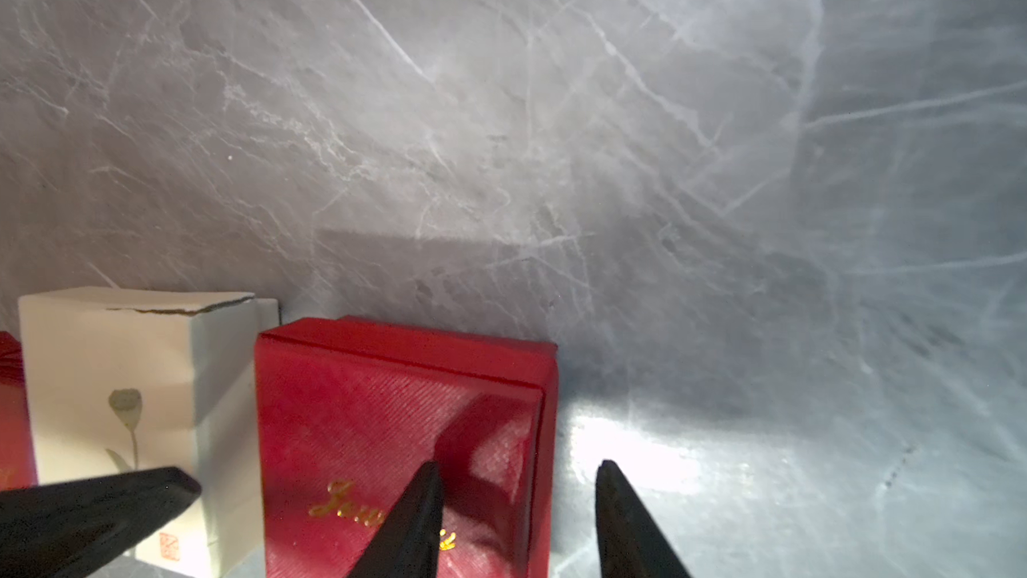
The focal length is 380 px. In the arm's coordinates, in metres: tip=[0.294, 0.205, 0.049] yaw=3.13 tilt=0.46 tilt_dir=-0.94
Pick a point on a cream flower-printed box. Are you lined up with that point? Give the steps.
Cream flower-printed box: pixel (136, 360)
Going straight down, the gripper lands at: (521, 482)
Offset right in the image ≈ -0.134 m
Offset up in the image ≈ 0.015 m
Image right, in the arm's axes = (cos(yaw), sin(yaw)) = (cos(3.13), sin(3.13)) = (-1.000, 0.012)
Image up, in the arm's axes = (-sin(yaw), cos(yaw)) = (-0.012, -1.000)
Move = offset right × image right + offset up × image up = -0.134 × (-1.000, 0.012) + 0.015 × (-0.012, -1.000) = (0.134, -0.017) m
Target = tip + move = (0.294, 0.205) + (0.134, -0.017) = (0.428, 0.188) m
Distance to move = √(0.134² + (-0.017)²) = 0.135 m
Lined up (within 0.02 m)? 0.135 ≥ 0.02, so no
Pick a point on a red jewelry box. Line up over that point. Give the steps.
Red jewelry box: pixel (377, 398)
Going straight down, the gripper lands at: (521, 482)
Offset right in the image ≈ -0.038 m
Offset up in the image ≈ 0.018 m
Image right, in the arm's axes = (cos(yaw), sin(yaw)) = (cos(3.13), sin(3.13)) = (-1.000, 0.012)
Image up, in the arm's axes = (-sin(yaw), cos(yaw)) = (-0.012, -1.000)
Move = offset right × image right + offset up × image up = -0.038 × (-1.000, 0.012) + 0.018 × (-0.012, -1.000) = (0.038, -0.018) m
Target = tip + move = (0.294, 0.205) + (0.038, -0.018) = (0.332, 0.187) m
Distance to move = √(0.038² + (-0.018)²) = 0.042 m
Lined up before the move (within 0.02 m)? 0.042 ≥ 0.02, so no
